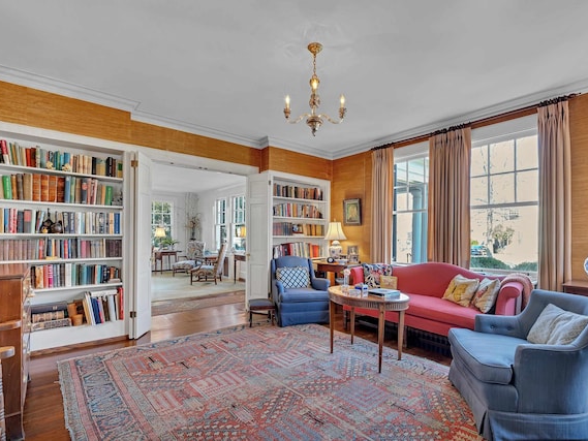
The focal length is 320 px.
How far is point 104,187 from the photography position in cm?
395

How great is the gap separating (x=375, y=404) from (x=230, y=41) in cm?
313

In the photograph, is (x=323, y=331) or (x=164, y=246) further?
(x=164, y=246)

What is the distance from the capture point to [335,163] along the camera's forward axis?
638cm

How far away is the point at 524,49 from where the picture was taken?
278 cm

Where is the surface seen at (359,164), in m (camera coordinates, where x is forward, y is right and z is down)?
(5.92, 1.21, -1.03)

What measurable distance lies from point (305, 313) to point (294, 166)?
2.64 m

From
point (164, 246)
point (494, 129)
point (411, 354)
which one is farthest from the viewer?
point (164, 246)

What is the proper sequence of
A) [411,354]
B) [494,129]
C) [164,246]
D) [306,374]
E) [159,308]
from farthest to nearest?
[164,246]
[159,308]
[494,129]
[411,354]
[306,374]

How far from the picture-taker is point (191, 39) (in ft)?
8.96

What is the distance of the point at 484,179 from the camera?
4394 mm

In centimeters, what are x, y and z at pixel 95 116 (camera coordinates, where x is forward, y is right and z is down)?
(381, -233, -123)

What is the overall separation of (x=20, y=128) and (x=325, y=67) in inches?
126

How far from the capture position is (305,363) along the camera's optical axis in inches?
123

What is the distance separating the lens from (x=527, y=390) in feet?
6.32

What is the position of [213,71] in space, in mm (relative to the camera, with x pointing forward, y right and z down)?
(3267, -816, -1510)

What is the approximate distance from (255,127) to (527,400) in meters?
4.39

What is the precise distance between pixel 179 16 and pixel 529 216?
4375 millimetres

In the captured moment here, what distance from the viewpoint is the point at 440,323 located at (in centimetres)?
336

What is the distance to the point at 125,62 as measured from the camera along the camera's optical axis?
10.2ft

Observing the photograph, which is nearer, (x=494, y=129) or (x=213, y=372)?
(x=213, y=372)

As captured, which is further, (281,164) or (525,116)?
(281,164)

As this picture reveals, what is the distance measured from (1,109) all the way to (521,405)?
5075mm
